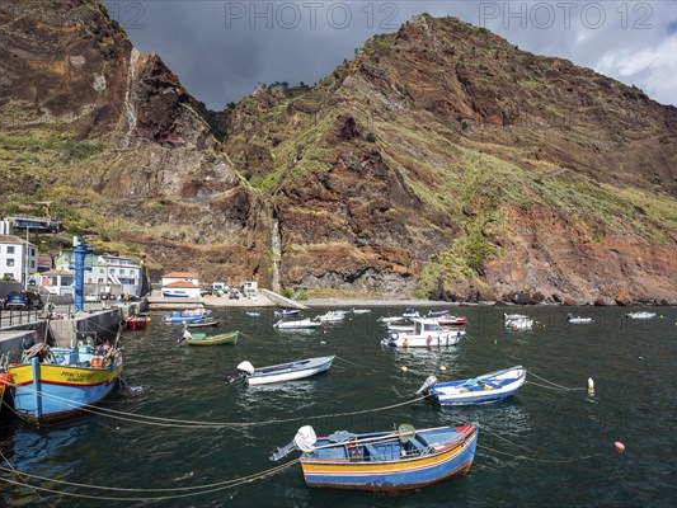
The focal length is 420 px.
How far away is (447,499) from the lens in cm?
1567

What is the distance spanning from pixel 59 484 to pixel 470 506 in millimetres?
15303

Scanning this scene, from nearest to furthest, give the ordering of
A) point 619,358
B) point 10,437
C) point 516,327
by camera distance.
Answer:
point 10,437, point 619,358, point 516,327

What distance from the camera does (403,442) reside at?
17.2 m

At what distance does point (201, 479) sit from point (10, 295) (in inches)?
1559

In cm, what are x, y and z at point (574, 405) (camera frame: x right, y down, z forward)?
(1553, 999, 2706)

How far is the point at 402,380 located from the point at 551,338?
111 feet

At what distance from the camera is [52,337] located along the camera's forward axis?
112 ft

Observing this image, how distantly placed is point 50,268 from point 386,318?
208ft

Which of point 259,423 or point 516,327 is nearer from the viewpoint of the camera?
point 259,423

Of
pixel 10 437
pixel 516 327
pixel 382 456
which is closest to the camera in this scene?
pixel 382 456

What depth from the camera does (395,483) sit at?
1589 centimetres

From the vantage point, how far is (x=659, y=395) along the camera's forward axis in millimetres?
29803

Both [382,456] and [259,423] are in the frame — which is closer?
[382,456]

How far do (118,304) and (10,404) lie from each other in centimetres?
4739

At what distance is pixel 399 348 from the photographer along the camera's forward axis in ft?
151

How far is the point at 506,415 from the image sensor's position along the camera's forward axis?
25.2 metres

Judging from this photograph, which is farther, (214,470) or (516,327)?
(516,327)

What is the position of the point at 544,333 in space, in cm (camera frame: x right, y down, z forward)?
(3035, 1175, 6083)

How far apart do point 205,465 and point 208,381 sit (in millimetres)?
13951

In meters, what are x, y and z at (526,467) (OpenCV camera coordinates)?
(8.36, 9.52, 18.35)

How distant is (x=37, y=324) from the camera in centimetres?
3184

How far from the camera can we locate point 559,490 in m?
16.4
